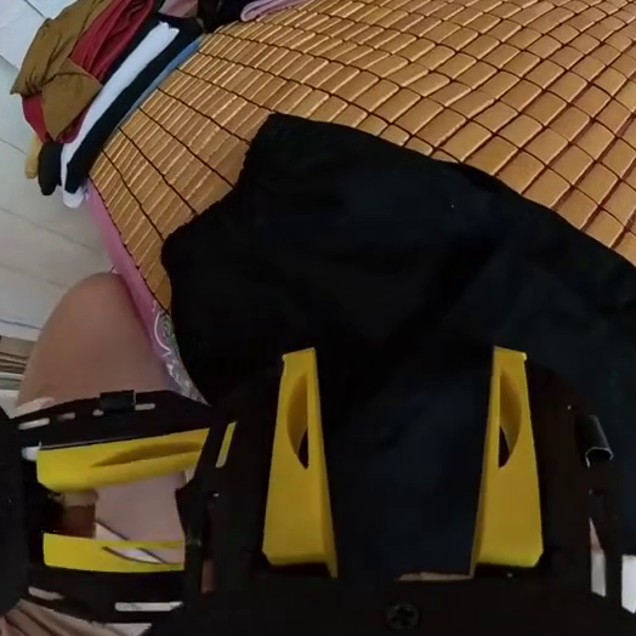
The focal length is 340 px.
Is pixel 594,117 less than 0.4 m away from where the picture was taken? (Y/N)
Y
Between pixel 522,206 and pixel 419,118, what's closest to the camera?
pixel 522,206
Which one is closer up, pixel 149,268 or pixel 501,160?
pixel 501,160
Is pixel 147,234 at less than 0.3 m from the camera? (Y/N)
N
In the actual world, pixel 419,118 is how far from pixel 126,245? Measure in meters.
0.338
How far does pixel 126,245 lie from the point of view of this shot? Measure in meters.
0.375
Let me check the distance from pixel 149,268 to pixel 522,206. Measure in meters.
0.347
